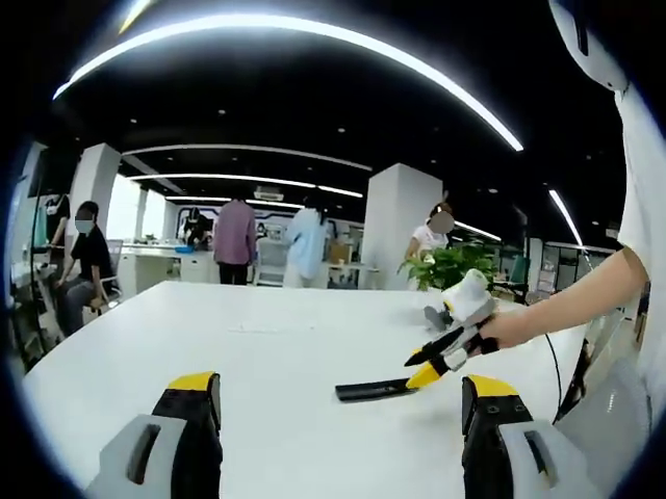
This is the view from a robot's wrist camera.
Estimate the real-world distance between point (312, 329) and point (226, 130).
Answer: around 266 cm
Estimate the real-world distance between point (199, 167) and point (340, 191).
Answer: around 274 cm
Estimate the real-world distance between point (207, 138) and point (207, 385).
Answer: around 314 cm
